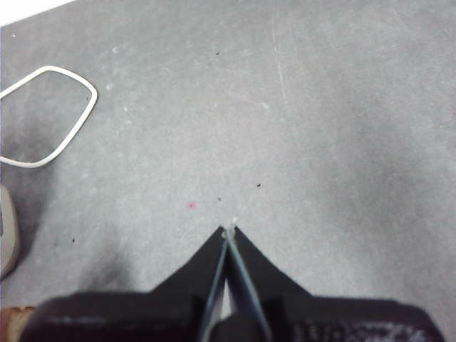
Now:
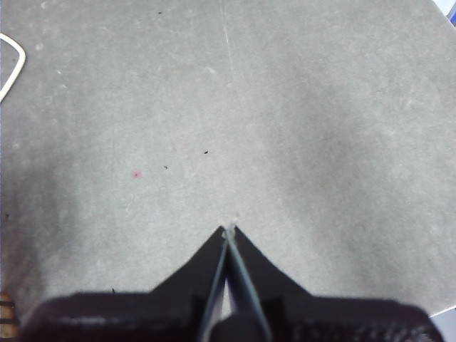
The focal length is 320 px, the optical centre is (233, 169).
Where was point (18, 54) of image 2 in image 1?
[90, 93]
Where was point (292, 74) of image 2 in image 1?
[347, 108]
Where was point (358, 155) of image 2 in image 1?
[422, 192]
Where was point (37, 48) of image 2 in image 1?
[107, 87]
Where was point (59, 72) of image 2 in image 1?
[125, 109]
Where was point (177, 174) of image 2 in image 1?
[230, 207]
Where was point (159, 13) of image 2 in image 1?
[217, 53]
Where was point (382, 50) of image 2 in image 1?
[444, 83]
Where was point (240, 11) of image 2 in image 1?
[294, 49]
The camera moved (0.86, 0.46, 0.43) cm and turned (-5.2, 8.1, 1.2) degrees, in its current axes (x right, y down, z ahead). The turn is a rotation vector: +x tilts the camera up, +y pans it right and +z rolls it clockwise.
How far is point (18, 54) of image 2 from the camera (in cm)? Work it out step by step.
Match in image 1: (90, 93)
Lens distortion: small
Corrected for the turn = (90, 93) rotated by (5.2, -8.1, -1.2) degrees = (25, 58)
Disparity in x = 25 − 18 = 7 px, too small to triangulate
Depth ≈ 47.2 cm
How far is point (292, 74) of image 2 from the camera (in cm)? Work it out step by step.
Match in image 1: (347, 108)
Lens distortion: small
Corrected for the turn = (347, 108) rotated by (5.2, -8.1, -1.2) degrees = (298, 78)
Disparity in x = 298 − 292 = 6 px, too small to triangulate
Depth ≈ 43.1 cm
